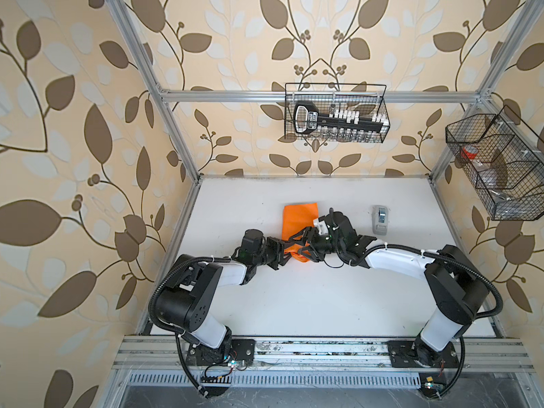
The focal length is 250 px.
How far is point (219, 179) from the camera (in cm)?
123.1
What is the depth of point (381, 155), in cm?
116.3
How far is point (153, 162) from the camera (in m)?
0.924
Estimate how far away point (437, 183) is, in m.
1.254
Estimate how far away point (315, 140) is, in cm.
109.9
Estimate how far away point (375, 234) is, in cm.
101.8
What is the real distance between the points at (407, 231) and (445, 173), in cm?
40.8
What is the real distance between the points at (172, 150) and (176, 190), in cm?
17.8
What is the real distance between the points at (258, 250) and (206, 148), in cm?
61.8
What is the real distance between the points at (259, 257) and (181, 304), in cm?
34.1
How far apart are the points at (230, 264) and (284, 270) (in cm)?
26.2
